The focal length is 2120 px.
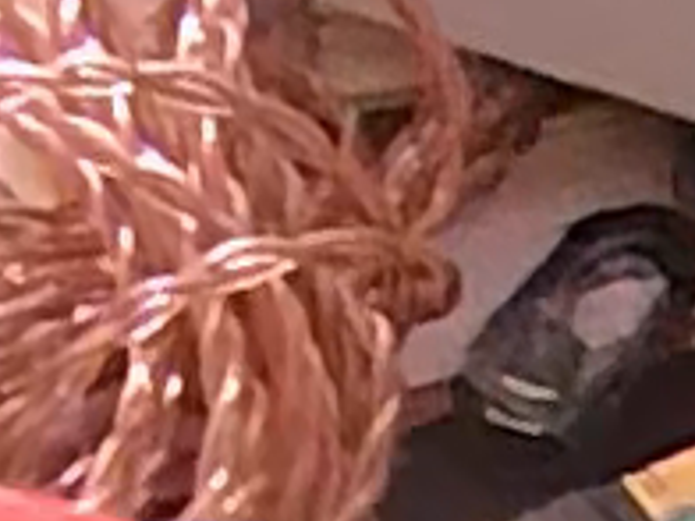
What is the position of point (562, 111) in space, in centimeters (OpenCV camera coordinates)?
(4.8, -3.3, 47.0)

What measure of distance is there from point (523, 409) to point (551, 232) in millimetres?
57

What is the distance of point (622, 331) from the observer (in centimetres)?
46.0

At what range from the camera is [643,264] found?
1.537ft

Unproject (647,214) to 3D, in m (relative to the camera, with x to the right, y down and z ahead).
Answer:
(0.067, -0.010, 0.475)

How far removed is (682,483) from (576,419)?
4.8cm

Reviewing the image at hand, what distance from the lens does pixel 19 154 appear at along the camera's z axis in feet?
1.496

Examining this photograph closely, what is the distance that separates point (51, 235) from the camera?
0.431 meters

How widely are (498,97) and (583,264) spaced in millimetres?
42

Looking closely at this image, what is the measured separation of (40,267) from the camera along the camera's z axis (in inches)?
17.25

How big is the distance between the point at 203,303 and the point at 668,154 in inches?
5.46

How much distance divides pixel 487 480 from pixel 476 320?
1.42 inches

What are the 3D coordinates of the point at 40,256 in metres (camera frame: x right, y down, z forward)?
(-0.061, -0.001, 0.437)

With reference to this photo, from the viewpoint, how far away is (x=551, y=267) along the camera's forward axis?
0.474m

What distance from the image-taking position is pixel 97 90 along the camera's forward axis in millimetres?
403

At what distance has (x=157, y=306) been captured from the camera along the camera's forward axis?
1.216 feet

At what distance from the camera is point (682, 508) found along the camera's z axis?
381mm

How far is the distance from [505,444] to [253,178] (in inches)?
2.93
